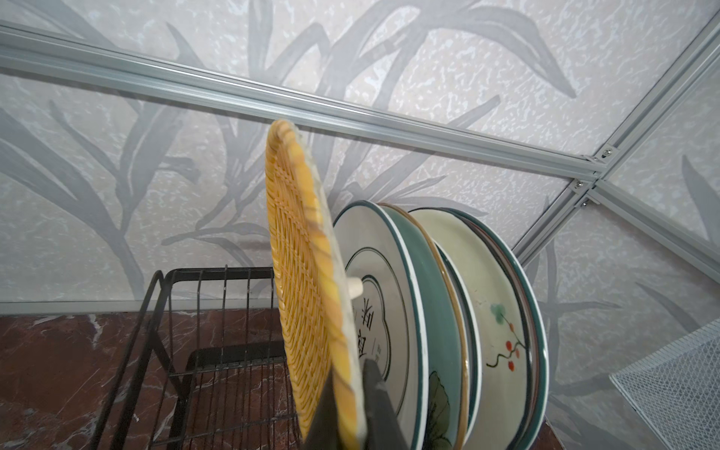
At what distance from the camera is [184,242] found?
0.43 meters

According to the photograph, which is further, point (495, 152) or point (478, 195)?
point (478, 195)

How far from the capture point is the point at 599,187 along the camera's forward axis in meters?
0.47

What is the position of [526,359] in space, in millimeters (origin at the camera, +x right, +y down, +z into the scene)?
(101, 72, 146)

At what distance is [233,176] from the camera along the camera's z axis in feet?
1.24

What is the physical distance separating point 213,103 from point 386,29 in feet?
0.71

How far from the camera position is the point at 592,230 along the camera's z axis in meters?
0.50

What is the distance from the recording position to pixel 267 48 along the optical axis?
29.1 cm

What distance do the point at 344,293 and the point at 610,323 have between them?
650 mm

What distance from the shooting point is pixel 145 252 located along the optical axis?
1.415 feet

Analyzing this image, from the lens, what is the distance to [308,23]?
28.3 centimetres

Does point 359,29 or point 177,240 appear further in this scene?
point 177,240

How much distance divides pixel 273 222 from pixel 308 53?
0.702ft

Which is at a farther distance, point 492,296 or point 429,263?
point 492,296

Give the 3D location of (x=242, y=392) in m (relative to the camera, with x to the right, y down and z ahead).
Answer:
(-0.179, 0.252, 0.411)

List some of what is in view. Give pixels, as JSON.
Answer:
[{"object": "woven plate", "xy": [304, 291]}]

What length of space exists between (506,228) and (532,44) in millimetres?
358

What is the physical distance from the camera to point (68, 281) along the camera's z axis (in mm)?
433
